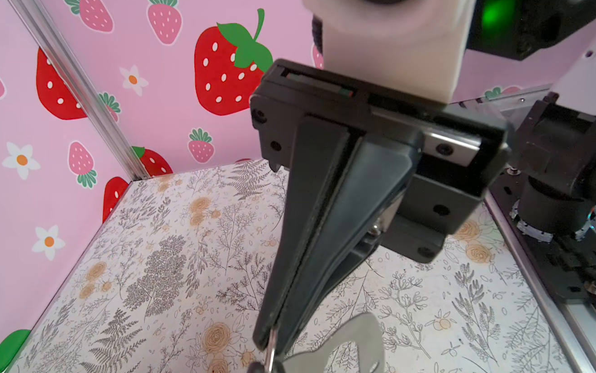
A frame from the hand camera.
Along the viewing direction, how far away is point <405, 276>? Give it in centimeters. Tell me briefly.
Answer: The camera is 39.6 cm from point <405, 276>.
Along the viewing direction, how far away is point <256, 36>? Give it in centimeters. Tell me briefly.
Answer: The camera is 57.8 cm from point <256, 36>.
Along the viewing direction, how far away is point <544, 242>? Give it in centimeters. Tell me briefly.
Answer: The camera is 38.4 cm from point <544, 242>.
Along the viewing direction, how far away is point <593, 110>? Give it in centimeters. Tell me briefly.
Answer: The camera is 30.3 cm from point <593, 110>.
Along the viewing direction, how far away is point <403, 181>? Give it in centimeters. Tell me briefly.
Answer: The camera is 11.0 cm from point <403, 181>.
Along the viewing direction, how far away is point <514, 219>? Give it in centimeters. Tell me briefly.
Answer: The camera is 41.2 cm from point <514, 219>.
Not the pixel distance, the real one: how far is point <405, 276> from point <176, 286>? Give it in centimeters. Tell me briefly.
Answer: About 33.8 cm.
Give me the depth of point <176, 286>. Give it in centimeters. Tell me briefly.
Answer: Its depth is about 45.9 cm.
